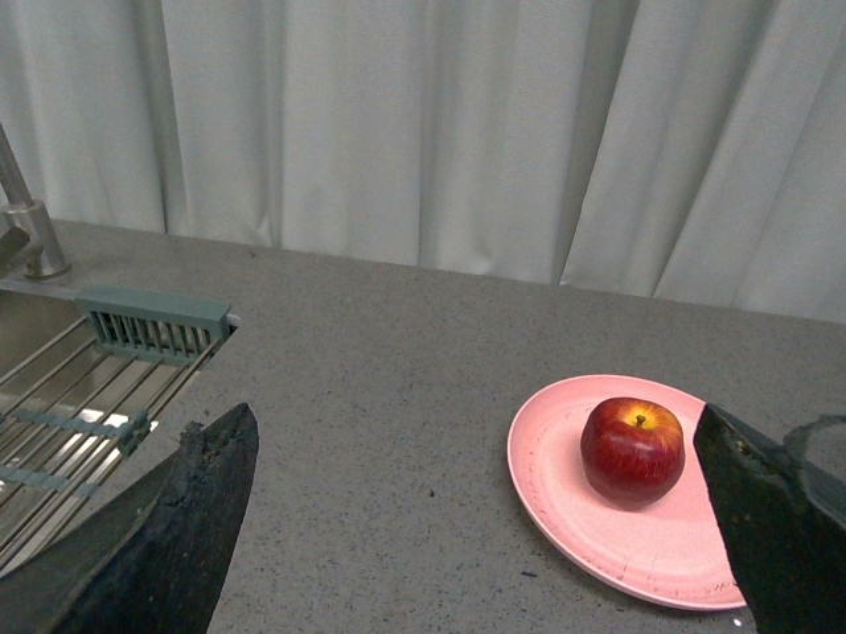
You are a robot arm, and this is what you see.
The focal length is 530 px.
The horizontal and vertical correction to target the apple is 14.5 cm right and 20.1 cm down.
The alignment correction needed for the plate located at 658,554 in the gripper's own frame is 16.6 cm right and 27.6 cm down.
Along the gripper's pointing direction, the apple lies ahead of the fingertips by 21.5 cm.
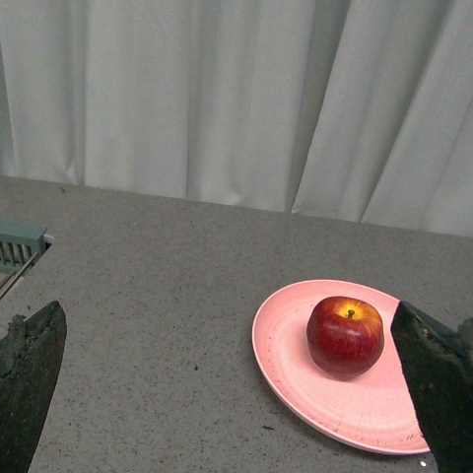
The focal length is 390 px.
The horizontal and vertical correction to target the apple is 14.5 cm right and 20.2 cm down.
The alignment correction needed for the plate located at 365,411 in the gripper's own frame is 16.7 cm right and 27.7 cm down.
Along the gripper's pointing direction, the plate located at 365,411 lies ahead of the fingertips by 17.5 cm.
